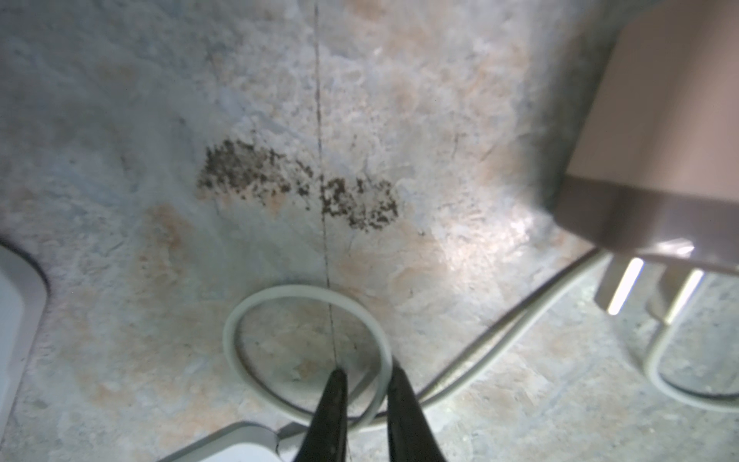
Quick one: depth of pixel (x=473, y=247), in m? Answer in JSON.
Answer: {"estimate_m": 0.080}
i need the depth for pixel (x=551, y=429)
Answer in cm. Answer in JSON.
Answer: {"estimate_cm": 10.6}
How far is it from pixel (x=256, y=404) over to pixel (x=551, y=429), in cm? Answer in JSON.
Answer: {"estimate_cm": 12.2}
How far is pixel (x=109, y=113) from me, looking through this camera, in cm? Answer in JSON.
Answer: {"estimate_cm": 7.1}
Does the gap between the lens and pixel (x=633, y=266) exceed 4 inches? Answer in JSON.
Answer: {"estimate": false}
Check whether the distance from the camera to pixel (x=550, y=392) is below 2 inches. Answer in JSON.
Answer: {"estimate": false}
